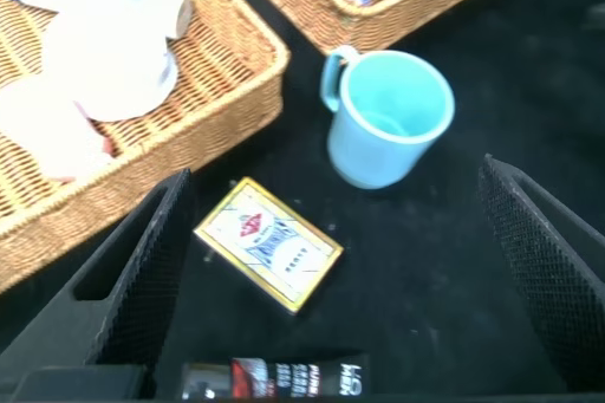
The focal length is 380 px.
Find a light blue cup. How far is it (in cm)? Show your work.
Pixel: (390, 101)
Edge pixels: (378, 187), (392, 51)
Apparent span = √((392 − 378)² + (187 − 51)²) = 137 px
Real span ≈ 10.8 cm
Distance from the camera = focal length × real span ÷ apparent span = 380 × 10.8 ÷ 137 = 30.0 cm
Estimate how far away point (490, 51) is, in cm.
42.5
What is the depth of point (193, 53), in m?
0.371
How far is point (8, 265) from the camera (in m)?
0.254
